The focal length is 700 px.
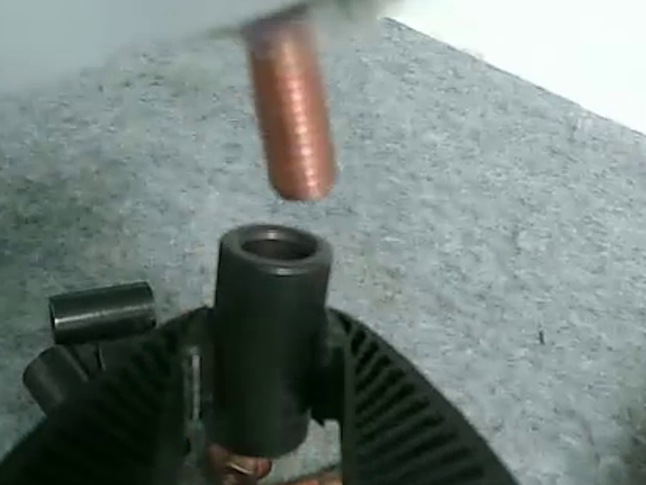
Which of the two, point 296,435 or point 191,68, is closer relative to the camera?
point 296,435

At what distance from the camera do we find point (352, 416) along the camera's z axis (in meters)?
0.10

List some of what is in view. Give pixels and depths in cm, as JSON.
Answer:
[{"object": "sleeve", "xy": [272, 288], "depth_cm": 11.4}]

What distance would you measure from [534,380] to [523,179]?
13.6cm

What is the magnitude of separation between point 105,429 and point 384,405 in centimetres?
3.8

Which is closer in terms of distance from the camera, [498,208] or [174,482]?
[174,482]

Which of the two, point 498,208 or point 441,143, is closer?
point 498,208

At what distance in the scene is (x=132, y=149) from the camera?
0.32 meters

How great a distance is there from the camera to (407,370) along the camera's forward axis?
0.361 ft

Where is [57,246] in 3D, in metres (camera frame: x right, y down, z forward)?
(-0.103, 0.002, 0.271)

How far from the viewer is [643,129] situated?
0.44 meters

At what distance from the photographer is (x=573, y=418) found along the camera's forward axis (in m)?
0.26

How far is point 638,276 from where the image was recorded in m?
0.34

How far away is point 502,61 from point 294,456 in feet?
1.08

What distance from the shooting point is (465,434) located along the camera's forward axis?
96 millimetres

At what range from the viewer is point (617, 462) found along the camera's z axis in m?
0.25

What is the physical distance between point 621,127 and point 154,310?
1.073 feet

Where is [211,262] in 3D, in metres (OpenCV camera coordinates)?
(-0.044, 0.008, 0.281)
